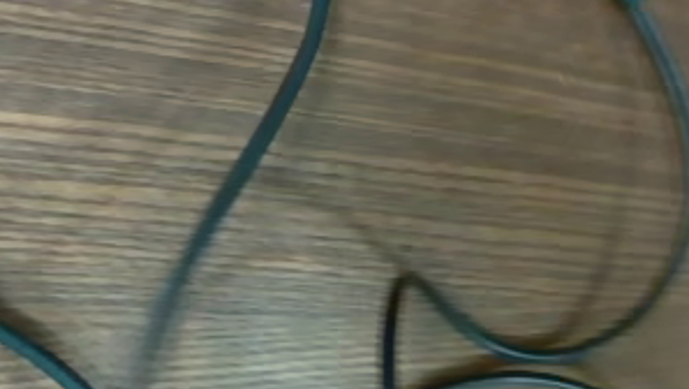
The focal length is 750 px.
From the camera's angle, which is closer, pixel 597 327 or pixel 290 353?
pixel 290 353

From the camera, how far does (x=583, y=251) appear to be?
225 mm

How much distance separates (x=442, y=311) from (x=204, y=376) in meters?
0.067

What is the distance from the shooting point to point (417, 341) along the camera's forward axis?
195 mm

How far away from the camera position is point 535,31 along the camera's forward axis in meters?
0.218

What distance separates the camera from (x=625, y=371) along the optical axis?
233 mm

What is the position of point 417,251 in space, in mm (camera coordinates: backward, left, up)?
(-196, -18, -15)

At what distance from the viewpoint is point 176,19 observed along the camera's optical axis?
16.7cm

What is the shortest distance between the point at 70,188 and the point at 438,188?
0.308ft

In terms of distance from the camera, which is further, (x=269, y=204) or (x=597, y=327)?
(x=597, y=327)

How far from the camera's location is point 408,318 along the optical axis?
7.64 inches

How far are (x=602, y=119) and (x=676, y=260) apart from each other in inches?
2.08

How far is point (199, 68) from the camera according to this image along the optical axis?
0.169 metres

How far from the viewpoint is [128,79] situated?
160mm

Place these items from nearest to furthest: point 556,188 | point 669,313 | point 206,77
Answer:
point 206,77 → point 556,188 → point 669,313

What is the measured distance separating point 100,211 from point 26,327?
0.029 m

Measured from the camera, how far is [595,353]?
226 millimetres

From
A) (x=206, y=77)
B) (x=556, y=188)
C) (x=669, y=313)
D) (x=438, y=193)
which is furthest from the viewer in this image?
(x=669, y=313)

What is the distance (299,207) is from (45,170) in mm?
59

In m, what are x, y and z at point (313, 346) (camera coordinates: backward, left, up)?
(-0.180, 0.008, -0.037)

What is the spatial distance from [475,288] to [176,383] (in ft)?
0.281

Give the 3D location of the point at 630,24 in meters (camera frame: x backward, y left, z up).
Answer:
(-0.237, -0.083, 0.049)
